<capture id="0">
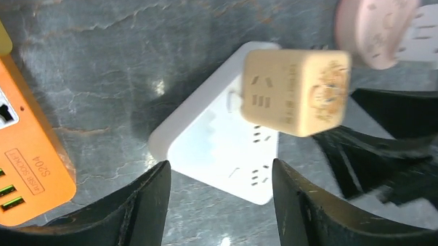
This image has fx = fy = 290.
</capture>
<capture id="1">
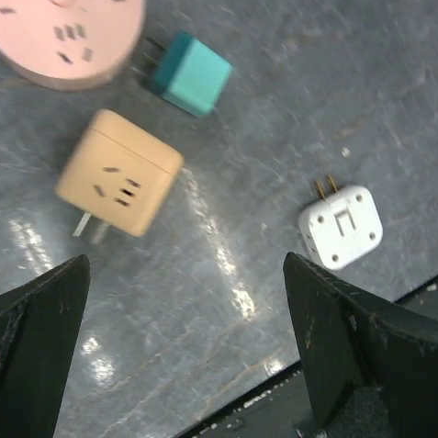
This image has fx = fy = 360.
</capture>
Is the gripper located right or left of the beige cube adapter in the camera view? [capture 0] left
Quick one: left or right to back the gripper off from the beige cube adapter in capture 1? right
